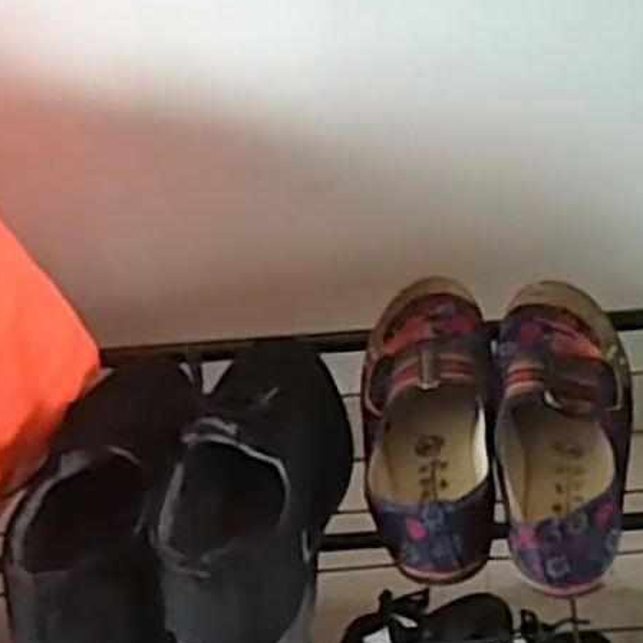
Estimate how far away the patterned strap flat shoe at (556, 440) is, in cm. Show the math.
Edge pixels: (563, 283), (563, 597)
Physical span across the view ≈ 19.9 cm
Apparent span = 597 - 283 = 314 px
Focal length ≈ 1110 px
Depth = focal length · physical span / apparent span = 1110 · 19.9 / 314 = 70.3 cm
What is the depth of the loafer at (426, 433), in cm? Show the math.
Edge pixels: (426, 278), (430, 586)
Physical span across the view ≈ 19.8 cm
Apparent span = √((430 - 426)² + (586 - 278)²) = 308 px
Depth = focal length · physical span / apparent span = 1110 · 19.8 / 308 = 71.4 cm
